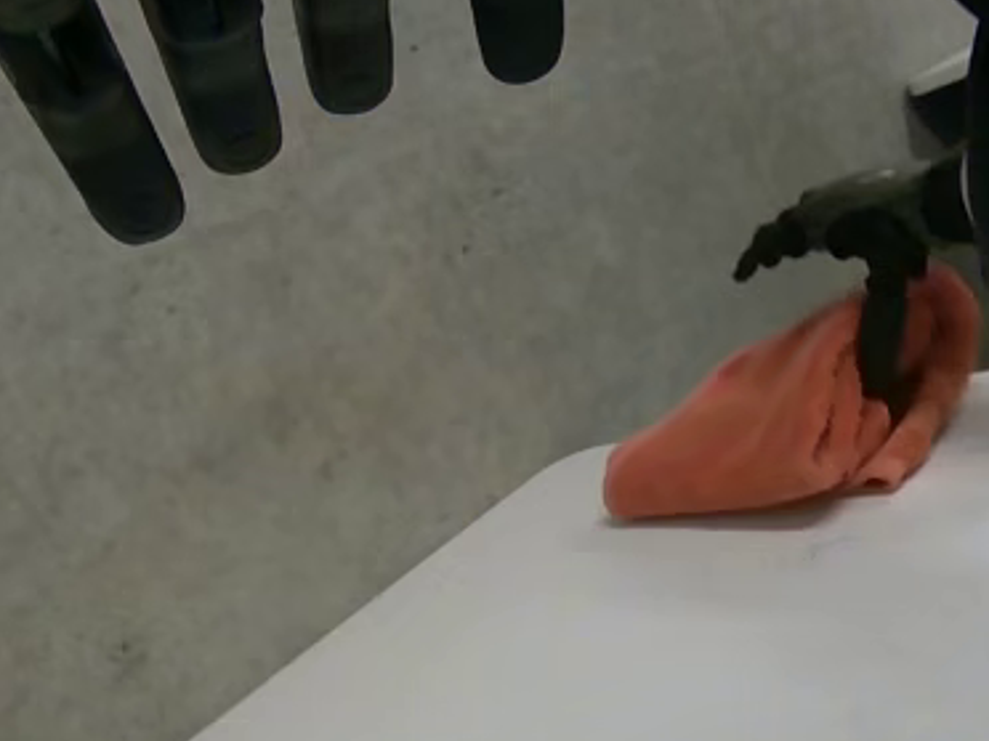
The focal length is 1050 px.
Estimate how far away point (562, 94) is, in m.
1.043
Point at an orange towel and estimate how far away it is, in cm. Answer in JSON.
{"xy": [774, 428], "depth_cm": 58.9}
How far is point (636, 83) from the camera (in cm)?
113.4
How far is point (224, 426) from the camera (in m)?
0.750
